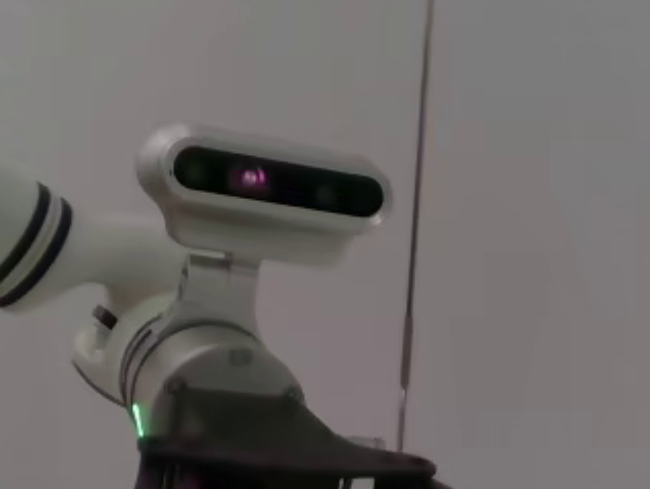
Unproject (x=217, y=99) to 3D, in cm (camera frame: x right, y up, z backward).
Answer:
(-6.5, 8.8, -76.7)

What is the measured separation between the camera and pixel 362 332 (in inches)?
30.44

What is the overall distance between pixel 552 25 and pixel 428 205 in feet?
0.44

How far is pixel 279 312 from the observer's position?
0.77 meters

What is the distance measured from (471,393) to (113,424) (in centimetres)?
22.3

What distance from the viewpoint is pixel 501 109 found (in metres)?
0.77

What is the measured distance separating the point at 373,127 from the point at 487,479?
0.768 feet

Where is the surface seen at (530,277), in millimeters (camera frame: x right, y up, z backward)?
(129, -20, -771)

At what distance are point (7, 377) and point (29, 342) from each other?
0.03 m

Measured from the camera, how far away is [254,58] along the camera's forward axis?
0.77 metres

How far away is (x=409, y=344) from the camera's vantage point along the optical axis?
774 mm

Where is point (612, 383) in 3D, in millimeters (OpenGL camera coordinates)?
(183, -89, -775)

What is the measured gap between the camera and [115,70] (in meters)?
0.77

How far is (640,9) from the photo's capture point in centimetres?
76.2

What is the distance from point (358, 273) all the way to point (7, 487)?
9.95 inches

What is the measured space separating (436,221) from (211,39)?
0.576 ft

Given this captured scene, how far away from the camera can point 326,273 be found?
771 mm

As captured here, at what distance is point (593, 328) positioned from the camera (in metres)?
0.77
